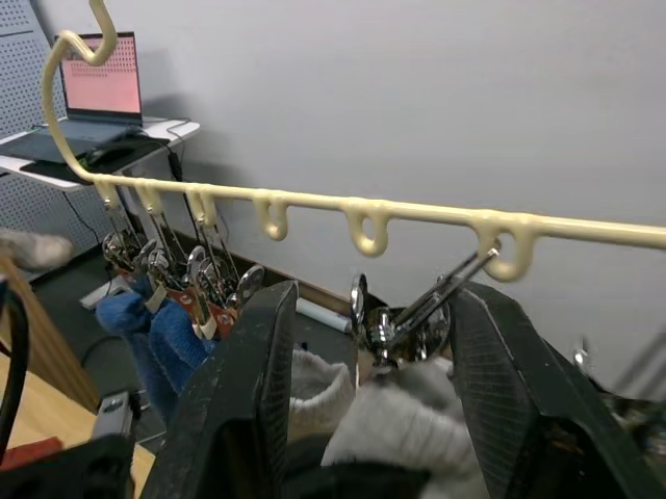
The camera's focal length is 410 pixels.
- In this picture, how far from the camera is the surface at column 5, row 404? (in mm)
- 173 millimetres
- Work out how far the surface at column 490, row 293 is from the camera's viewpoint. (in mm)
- 85 millimetres
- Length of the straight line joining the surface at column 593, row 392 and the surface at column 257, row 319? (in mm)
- 58 millimetres
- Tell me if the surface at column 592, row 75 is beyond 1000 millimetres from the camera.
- Nope
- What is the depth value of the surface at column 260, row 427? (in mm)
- 60 millimetres
